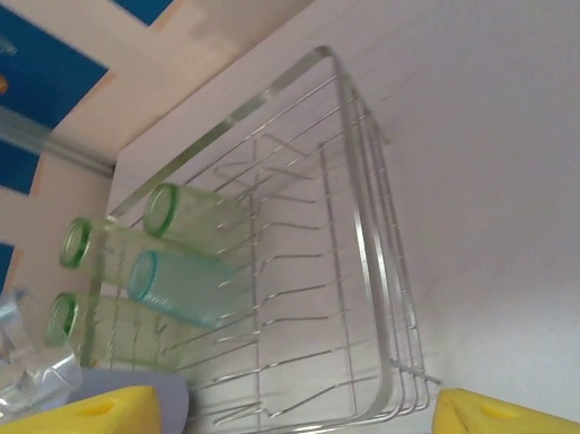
Relative to the end effector, the rack located at (383, 307) falls on the right.
The approach depth from the fingertips to the lavender cup located at (172, 406) is about twenty-eight centimetres.
Looking down the gripper's axis, the fingertips are behind the rack located at (383, 307) by fifteen centimetres.
